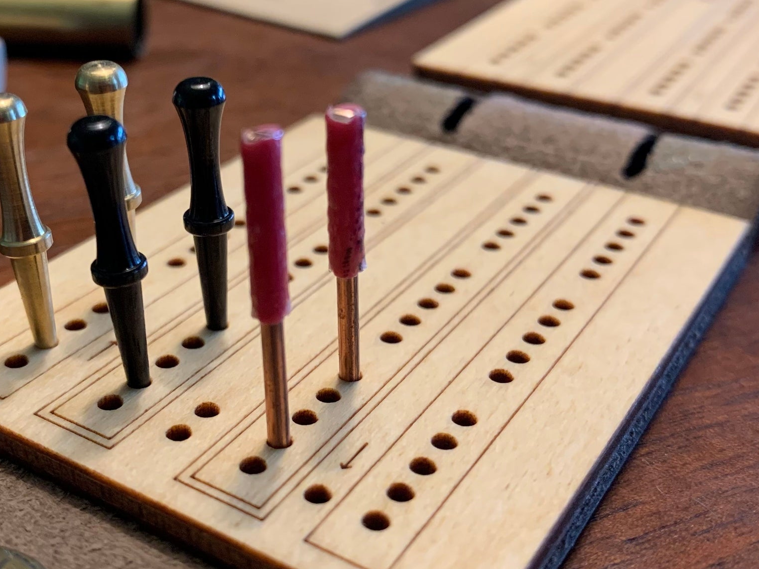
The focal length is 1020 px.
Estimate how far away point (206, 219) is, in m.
0.095
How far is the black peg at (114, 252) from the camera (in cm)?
8.5
